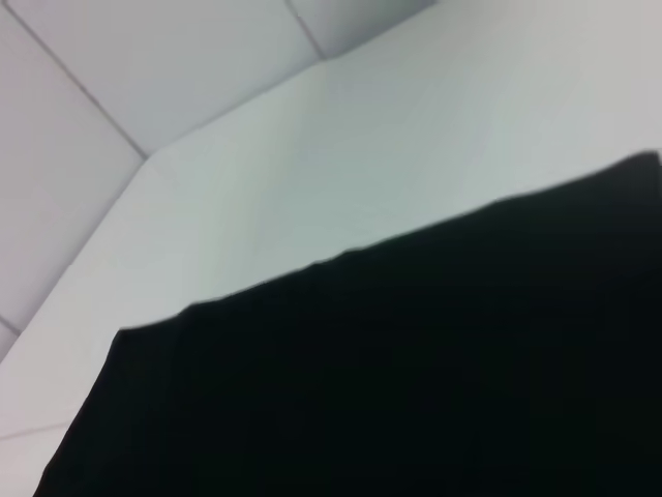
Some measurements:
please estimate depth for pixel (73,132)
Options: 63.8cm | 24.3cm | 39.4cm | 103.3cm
103.3cm
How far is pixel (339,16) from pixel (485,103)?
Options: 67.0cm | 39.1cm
39.1cm
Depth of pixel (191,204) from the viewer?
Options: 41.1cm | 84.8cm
84.8cm
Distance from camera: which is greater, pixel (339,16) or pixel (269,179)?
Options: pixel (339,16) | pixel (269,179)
pixel (339,16)
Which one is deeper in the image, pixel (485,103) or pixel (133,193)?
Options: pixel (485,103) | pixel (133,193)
pixel (133,193)
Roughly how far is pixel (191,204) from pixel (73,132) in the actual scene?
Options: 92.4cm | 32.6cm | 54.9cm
32.6cm
